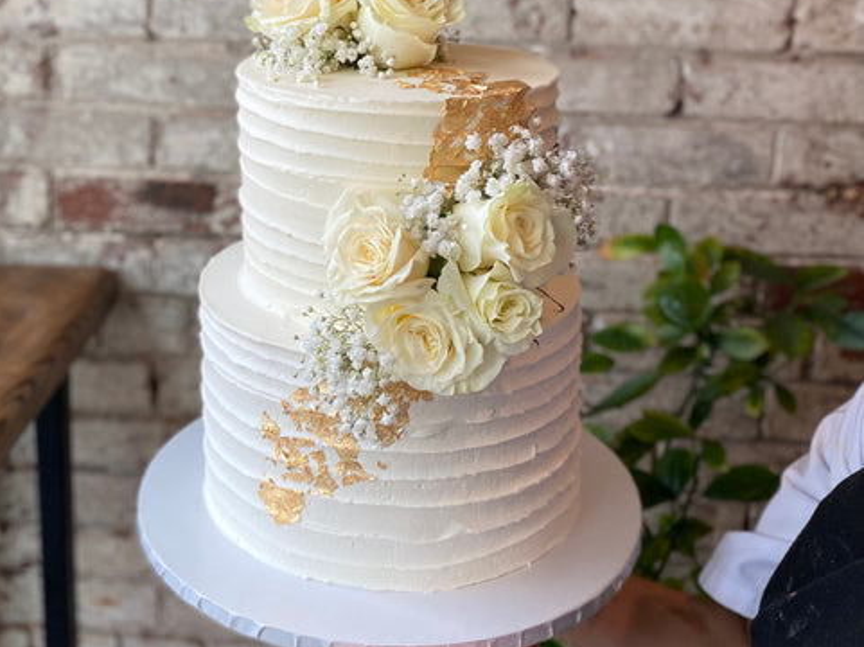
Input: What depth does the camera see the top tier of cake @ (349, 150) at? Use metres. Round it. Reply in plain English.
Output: It's roughly 0.87 m from the lens.
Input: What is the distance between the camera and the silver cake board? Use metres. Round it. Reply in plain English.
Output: Maybe 0.89 m.
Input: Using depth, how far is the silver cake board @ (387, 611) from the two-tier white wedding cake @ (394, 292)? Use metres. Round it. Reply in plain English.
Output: My estimate is 0.18 m.
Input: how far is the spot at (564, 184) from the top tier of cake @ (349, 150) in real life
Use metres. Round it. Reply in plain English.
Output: 0.11 m or so.
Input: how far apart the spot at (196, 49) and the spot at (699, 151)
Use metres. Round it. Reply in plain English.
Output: Somewhere around 0.40 m.
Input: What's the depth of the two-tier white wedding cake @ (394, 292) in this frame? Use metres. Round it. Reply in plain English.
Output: That's 0.83 m.
